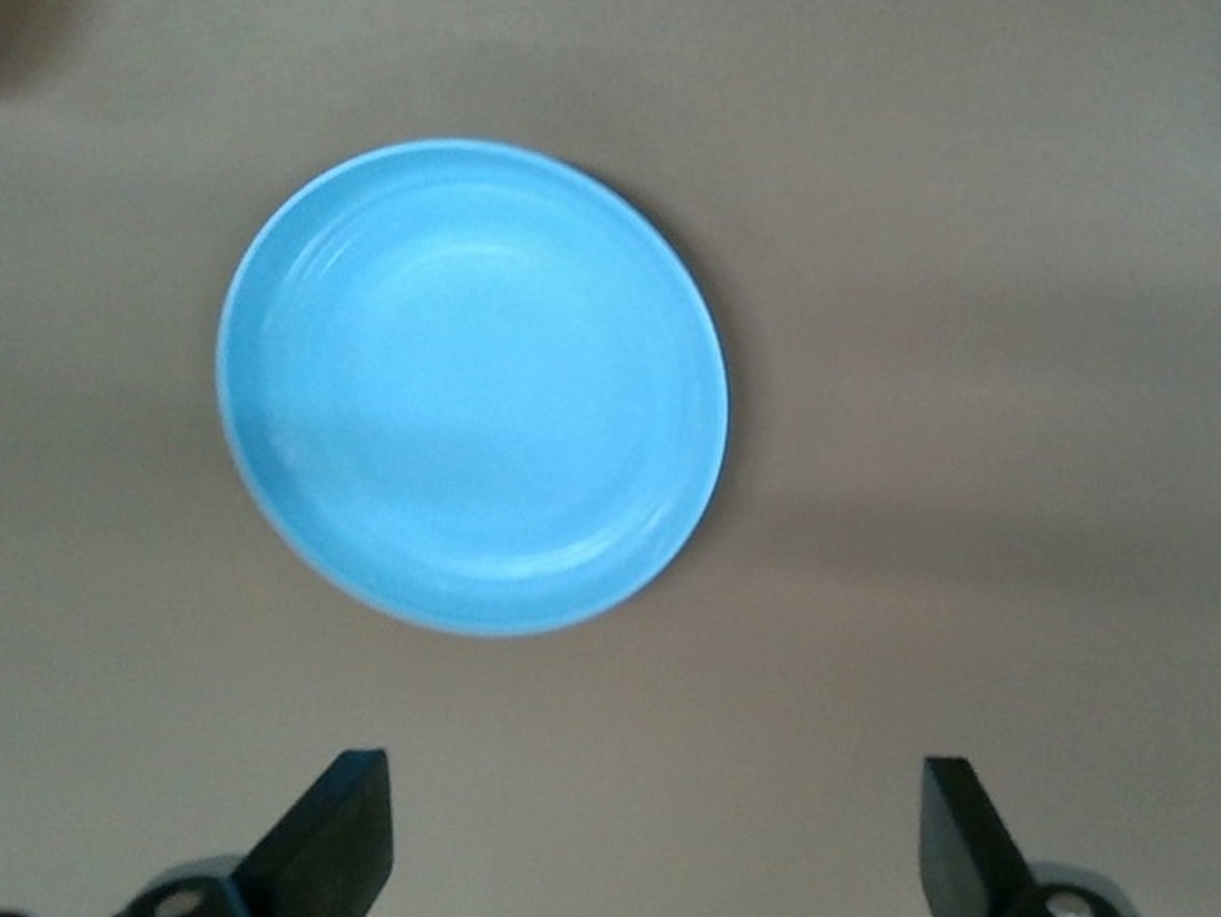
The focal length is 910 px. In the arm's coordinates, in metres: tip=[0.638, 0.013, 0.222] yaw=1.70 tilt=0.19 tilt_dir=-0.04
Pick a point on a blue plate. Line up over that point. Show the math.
Blue plate: pixel (476, 396)
Going straight down, the gripper lands at: (706, 445)
Error right in the picture ≈ -0.093 m
Error up in the picture ≈ 0.018 m
Picture right, in the arm's axes = (cos(yaw), sin(yaw)) = (cos(1.70), sin(1.70)) = (-0.129, 0.992)
Picture up, in the arm's axes = (-sin(yaw), cos(yaw)) = (-0.992, -0.129)
Move = error right × picture right + error up × picture up = -0.093 × (-0.129, 0.992) + 0.018 × (-0.992, -0.129) = (-0.006, -0.095) m
Target = tip + move = (0.638, 0.013) + (-0.006, -0.095) = (0.632, -0.082) m
Length of the move = √((-0.006)² + (-0.095)²) = 0.095 m
Lined up before the move (within 0.02 m)? 0.095 ≥ 0.02, so no
